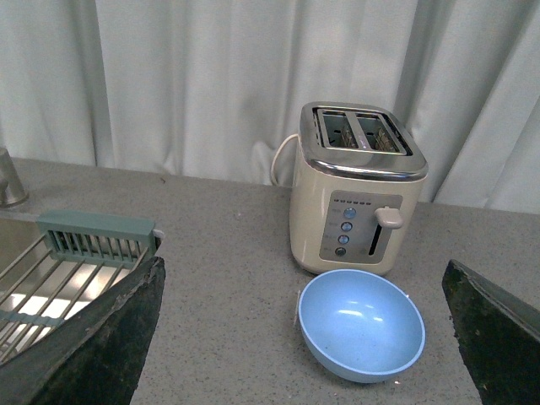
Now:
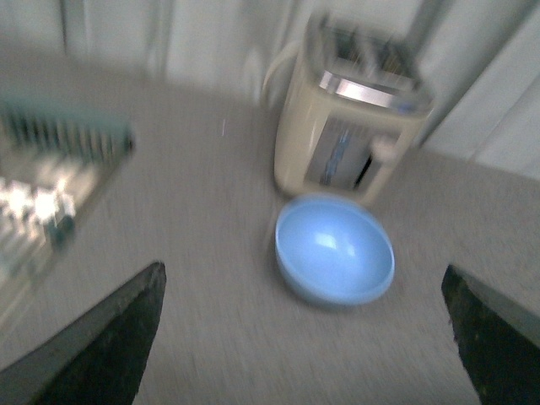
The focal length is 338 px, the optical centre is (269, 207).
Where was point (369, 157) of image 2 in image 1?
[378, 224]
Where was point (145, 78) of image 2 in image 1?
[165, 178]
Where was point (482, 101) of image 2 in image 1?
[481, 152]
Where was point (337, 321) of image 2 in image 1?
[376, 397]
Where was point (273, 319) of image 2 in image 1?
[309, 402]
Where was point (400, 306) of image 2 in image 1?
[441, 373]
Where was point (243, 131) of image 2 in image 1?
[258, 212]
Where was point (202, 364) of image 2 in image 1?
out of view
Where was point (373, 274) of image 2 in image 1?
[405, 341]
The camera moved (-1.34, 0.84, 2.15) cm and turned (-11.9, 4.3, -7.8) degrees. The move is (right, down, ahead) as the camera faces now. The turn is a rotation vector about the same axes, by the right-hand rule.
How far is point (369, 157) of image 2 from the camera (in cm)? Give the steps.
Match in image 1: (378, 224)
Lens distortion: small
Corrected for the turn = (378, 224) rotated by (11.9, -4.3, 7.8) degrees = (353, 167)
Disparity in x = 353 − 369 = -16 px
Pixels from centre = 353 − 269 = 84 px
Depth = (focal length × move right − pixels from centre × move ahead) / disparity = (338 × (-1.34) − 84 × 2.15) / (-16) = (-452.92 − 180.6) / (-16) = -633.52 / (-16) = 39.6 cm
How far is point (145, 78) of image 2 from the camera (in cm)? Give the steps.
Match in image 1: (165, 178)
Lens distortion: small
Corrected for the turn = (165, 178) rotated by (11.9, -4.3, 7.8) degrees = (141, 86)
Disparity in y = 86 − 78 = 8 px, too small to triangulate
Depth ≈ 62.2 cm
